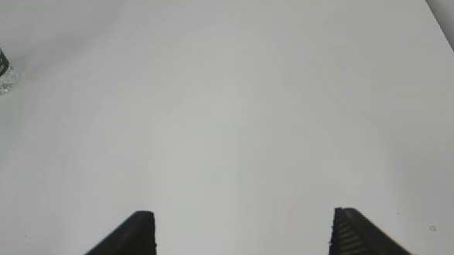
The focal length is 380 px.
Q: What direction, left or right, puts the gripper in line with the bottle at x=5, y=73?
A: Going by the photo, left.
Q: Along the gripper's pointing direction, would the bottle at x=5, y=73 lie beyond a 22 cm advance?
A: yes
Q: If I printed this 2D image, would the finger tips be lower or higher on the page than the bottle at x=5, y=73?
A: The finger tips are lower in the 2D image.
